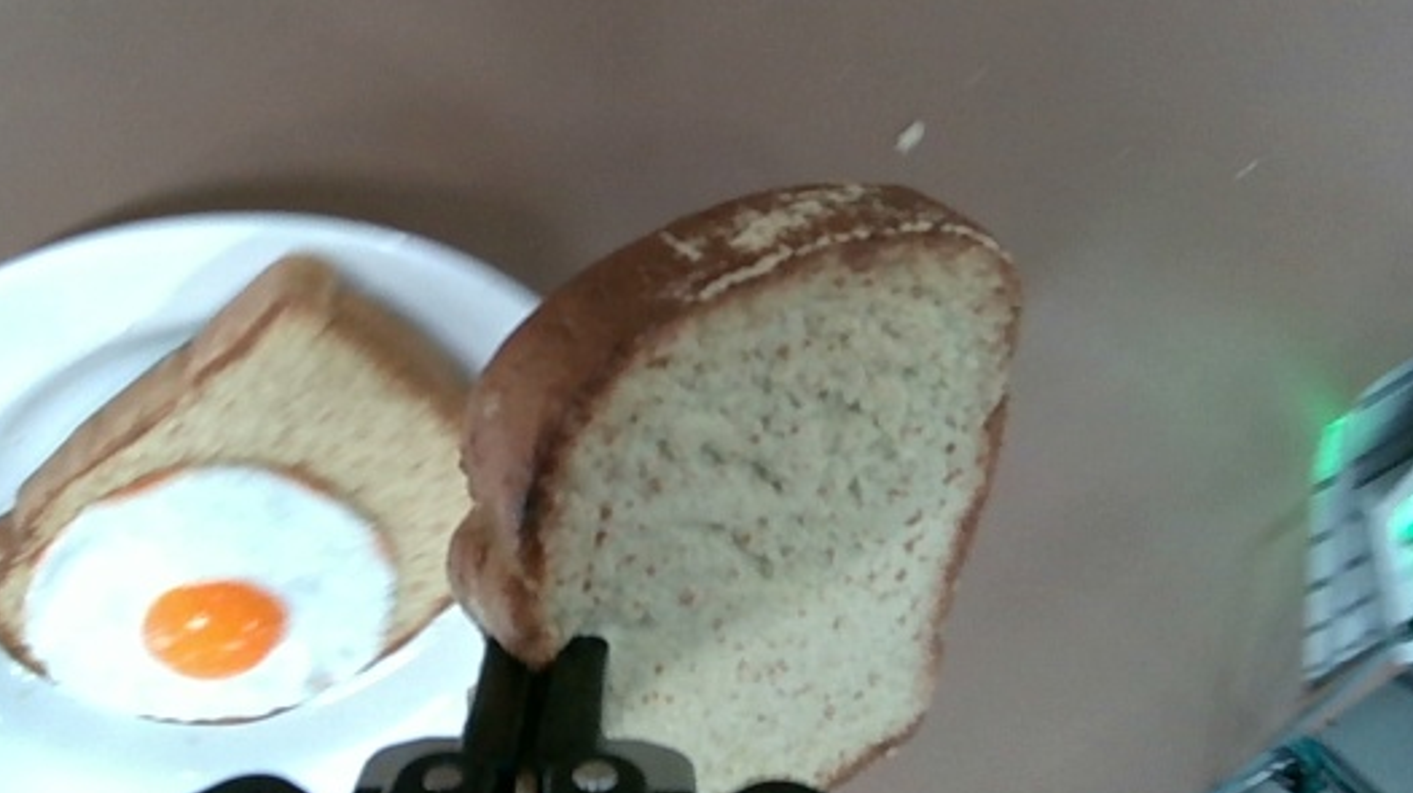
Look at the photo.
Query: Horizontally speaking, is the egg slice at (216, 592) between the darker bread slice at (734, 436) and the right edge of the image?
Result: no
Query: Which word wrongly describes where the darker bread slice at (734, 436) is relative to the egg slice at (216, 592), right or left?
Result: left
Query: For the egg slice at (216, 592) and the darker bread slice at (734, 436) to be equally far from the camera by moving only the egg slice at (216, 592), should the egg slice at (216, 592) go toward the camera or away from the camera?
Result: toward the camera
